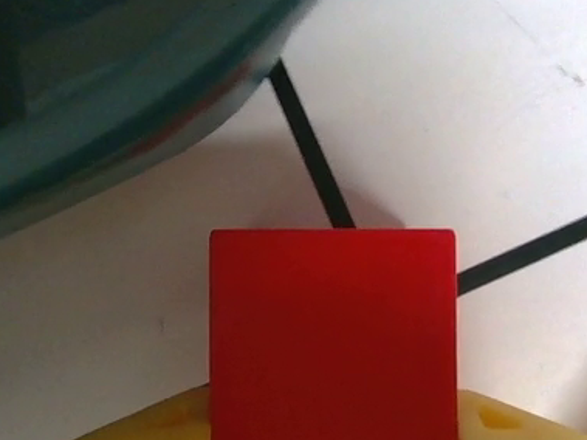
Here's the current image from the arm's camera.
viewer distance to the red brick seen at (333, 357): 75 millimetres
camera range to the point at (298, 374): 75 millimetres
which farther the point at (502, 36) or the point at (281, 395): the point at (502, 36)
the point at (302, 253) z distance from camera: 76 millimetres
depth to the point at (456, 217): 110 millimetres
